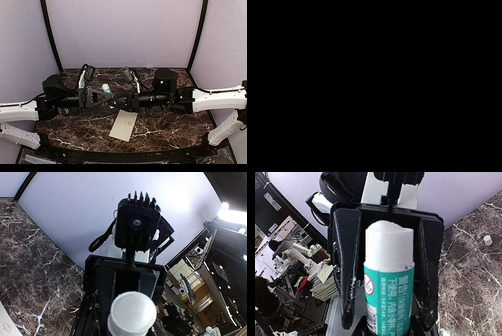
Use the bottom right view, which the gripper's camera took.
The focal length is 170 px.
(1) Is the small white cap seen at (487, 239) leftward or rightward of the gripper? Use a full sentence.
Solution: The side of the gripper that the small white cap seen at (487, 239) is on is the right.
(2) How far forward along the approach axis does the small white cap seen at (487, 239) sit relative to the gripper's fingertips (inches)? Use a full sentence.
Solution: The forward offset of the small white cap seen at (487, 239) from the gripper's fingertips along the approach axis is 12.8in.
